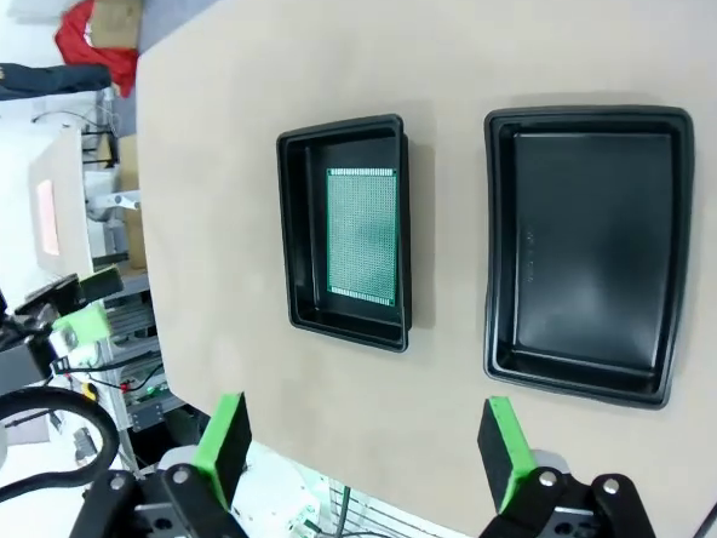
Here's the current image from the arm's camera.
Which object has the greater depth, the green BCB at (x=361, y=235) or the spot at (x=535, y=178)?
My answer is the green BCB at (x=361, y=235).
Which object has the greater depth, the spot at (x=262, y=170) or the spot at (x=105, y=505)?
My answer is the spot at (x=262, y=170).
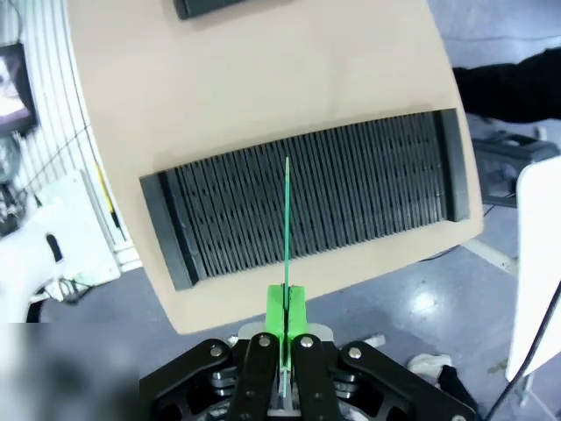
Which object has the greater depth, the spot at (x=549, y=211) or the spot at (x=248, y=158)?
My answer is the spot at (x=549, y=211).
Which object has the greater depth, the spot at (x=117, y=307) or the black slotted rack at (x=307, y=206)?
My answer is the spot at (x=117, y=307).
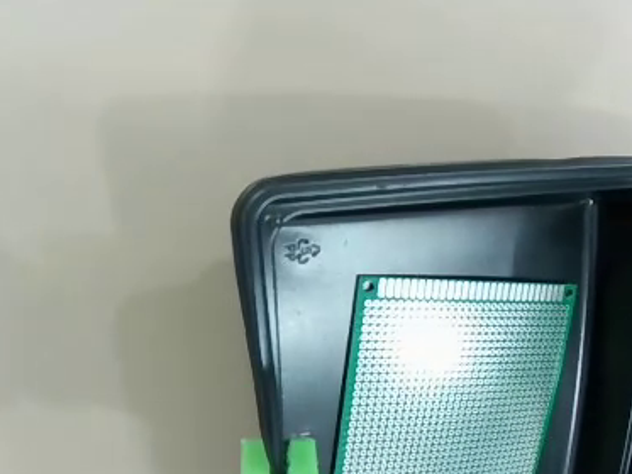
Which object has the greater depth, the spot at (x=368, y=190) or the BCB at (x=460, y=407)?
My answer is the BCB at (x=460, y=407).
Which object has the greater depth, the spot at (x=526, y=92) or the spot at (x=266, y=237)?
My answer is the spot at (x=526, y=92).
